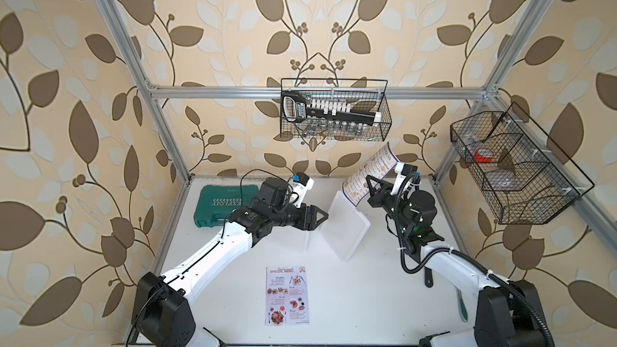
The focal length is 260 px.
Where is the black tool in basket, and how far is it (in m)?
(295, 108), 0.869 m
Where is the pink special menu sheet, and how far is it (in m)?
(286, 296), 0.881 m
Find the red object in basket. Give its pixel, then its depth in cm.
(481, 155), 82.0 cm
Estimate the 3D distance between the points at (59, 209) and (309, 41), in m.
0.81
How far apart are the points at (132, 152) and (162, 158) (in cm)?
20.5
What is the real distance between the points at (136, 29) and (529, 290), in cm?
116.7
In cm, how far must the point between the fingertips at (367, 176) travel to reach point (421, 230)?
22.3
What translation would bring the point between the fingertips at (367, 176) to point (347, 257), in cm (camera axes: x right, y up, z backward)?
-3.6, -27.5, -13.5
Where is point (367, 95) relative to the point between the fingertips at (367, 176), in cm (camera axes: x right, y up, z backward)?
3.2, 29.3, -12.2
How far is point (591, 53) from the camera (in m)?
0.61
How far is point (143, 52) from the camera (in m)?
0.85
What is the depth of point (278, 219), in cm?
64.9
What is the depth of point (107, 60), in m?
0.77
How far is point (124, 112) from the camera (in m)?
0.84
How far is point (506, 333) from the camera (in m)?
0.43
